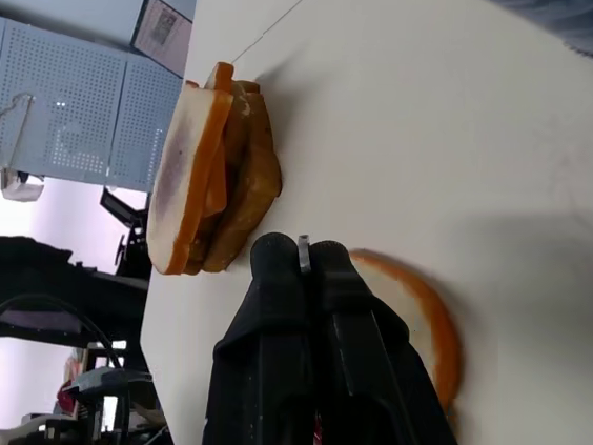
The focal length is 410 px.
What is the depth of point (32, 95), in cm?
138.2
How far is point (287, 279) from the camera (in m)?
0.079
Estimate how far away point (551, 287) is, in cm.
10.6
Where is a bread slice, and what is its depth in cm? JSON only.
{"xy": [201, 114], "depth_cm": 25.6}
